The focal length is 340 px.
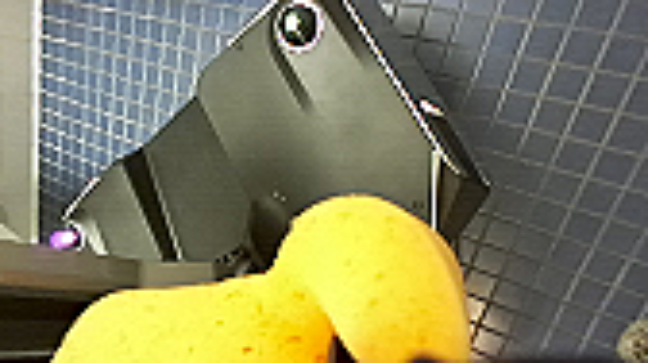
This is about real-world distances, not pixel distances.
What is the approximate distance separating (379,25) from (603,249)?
534mm

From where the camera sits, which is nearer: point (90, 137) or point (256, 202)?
point (256, 202)

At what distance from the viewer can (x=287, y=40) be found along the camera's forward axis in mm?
372

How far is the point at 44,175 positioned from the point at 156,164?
0.816 meters

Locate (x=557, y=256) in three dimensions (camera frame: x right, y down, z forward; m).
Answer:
(0.428, 0.128, 0.592)

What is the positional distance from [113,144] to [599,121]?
3.586ft

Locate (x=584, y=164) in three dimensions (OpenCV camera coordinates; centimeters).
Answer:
(44.1, -3.3, 54.7)

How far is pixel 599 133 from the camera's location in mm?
531

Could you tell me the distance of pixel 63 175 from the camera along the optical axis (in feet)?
3.462

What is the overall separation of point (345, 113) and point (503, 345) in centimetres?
59.4

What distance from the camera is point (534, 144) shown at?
56.7 centimetres

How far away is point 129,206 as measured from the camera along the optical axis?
537 mm

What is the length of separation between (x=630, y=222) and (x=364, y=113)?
51.5cm

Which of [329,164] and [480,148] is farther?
[480,148]

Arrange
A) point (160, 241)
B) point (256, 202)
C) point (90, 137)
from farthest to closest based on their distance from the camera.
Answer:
point (90, 137) → point (160, 241) → point (256, 202)

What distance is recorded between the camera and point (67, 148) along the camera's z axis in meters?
1.021

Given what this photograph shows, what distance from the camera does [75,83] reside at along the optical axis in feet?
3.111

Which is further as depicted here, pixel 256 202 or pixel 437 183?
pixel 256 202

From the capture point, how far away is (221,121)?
1.446 ft

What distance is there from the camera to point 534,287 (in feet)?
2.022

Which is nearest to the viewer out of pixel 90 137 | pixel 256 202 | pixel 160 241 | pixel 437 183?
pixel 437 183

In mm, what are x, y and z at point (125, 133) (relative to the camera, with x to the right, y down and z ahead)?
(-516, -140, 914)

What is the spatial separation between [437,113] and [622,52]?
0.357m
